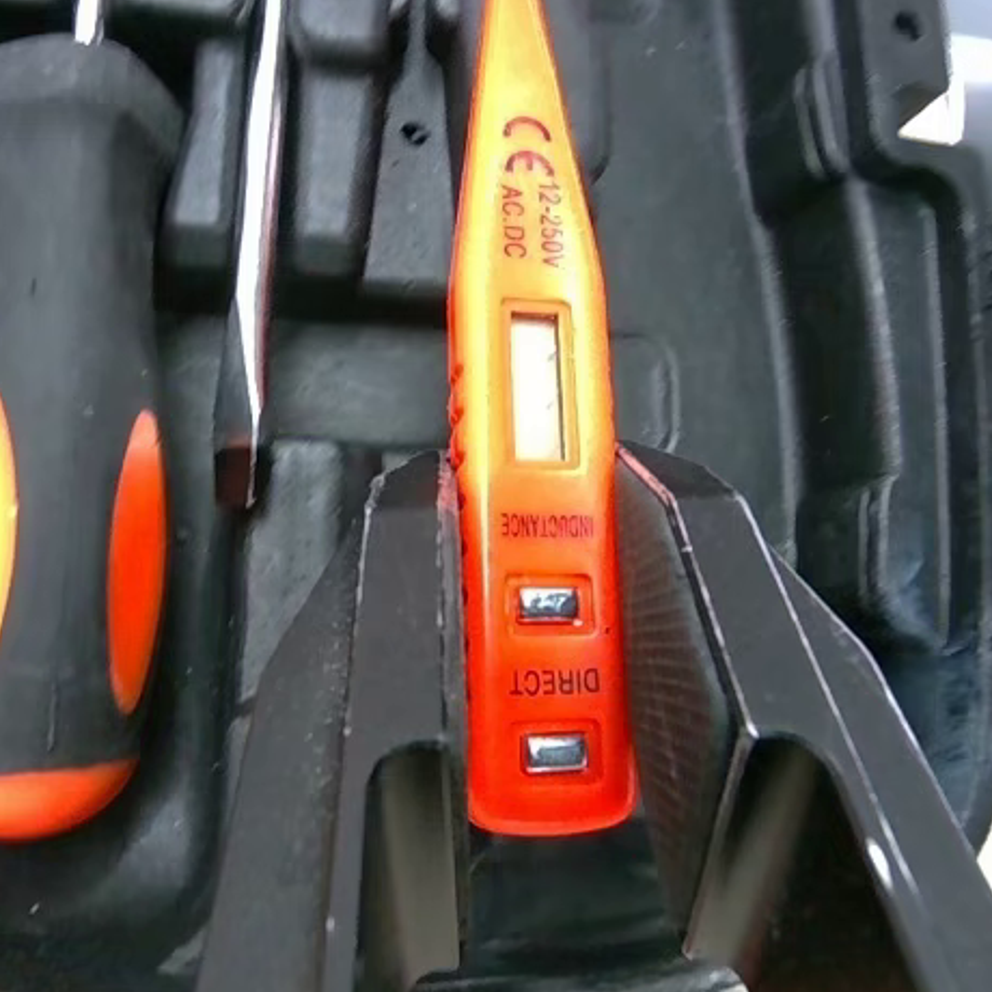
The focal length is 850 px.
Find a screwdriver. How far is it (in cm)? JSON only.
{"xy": [33, 591], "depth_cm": 8.3}
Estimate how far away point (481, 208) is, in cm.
9.9
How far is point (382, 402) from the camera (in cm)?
11.8
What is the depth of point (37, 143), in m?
0.095
